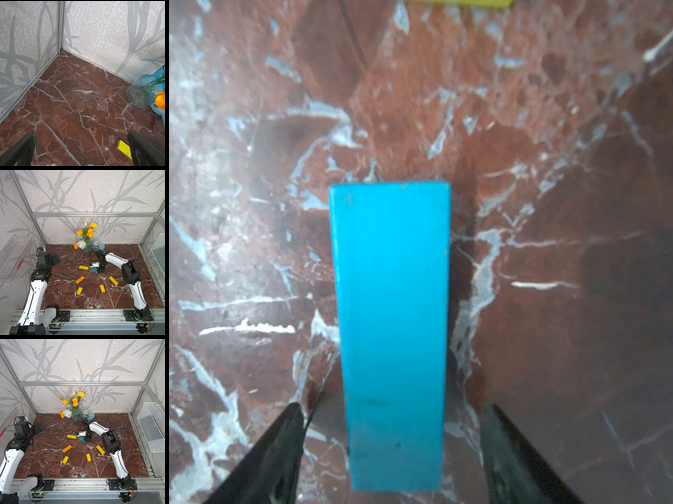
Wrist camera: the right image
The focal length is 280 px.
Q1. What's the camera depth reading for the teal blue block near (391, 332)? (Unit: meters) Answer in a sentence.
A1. It's about 0.076 meters away.

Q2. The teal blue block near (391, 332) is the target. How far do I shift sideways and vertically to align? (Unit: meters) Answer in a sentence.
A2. Go 0.000 meters left and 0.036 meters up.

